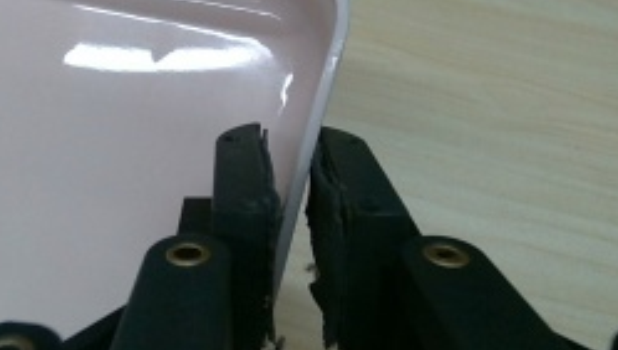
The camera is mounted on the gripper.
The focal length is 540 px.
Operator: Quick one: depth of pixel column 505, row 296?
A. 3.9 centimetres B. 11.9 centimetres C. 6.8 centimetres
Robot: C.
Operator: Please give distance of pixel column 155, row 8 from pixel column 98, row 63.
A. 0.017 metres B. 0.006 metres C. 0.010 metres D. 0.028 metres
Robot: D.
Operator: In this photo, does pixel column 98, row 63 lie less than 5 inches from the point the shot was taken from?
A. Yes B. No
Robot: B.
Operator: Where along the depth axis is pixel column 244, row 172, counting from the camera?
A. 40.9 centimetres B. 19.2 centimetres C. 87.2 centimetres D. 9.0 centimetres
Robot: D.
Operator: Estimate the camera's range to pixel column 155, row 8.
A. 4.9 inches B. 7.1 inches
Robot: B.
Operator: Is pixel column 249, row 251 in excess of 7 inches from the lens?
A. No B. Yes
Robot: A.
